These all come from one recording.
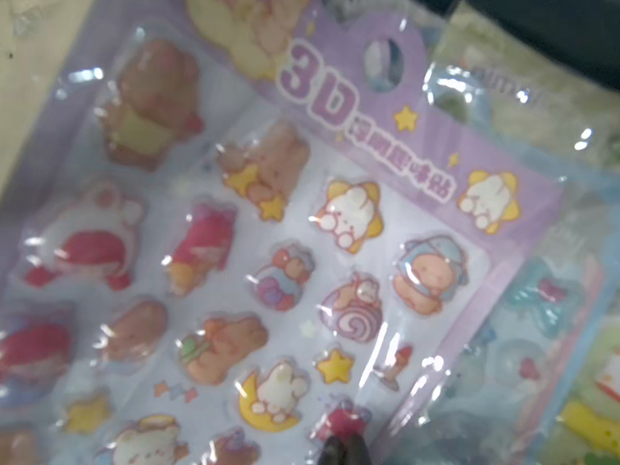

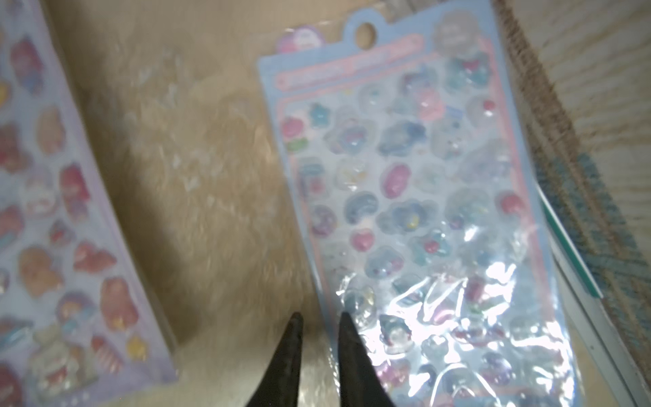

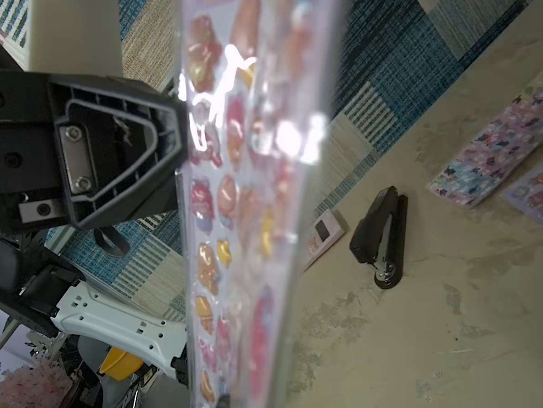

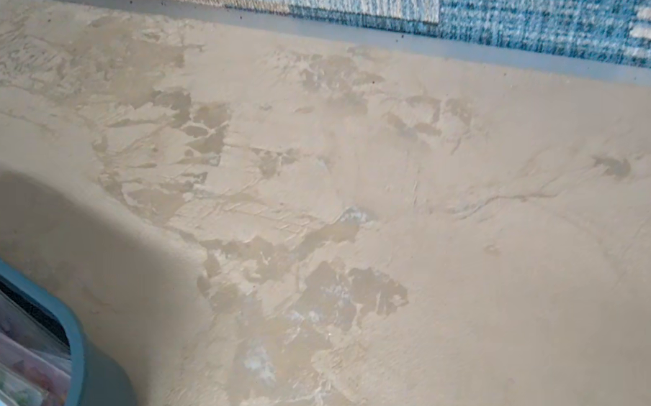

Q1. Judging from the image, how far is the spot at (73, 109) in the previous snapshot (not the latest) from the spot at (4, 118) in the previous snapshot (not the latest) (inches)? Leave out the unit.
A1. 1

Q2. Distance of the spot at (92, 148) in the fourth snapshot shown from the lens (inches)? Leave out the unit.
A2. 15

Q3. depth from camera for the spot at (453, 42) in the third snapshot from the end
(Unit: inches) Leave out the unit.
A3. 4

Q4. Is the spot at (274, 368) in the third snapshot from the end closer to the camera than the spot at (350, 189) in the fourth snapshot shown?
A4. yes

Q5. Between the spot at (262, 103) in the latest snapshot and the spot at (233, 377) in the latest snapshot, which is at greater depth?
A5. spot at (262, 103) in the latest snapshot

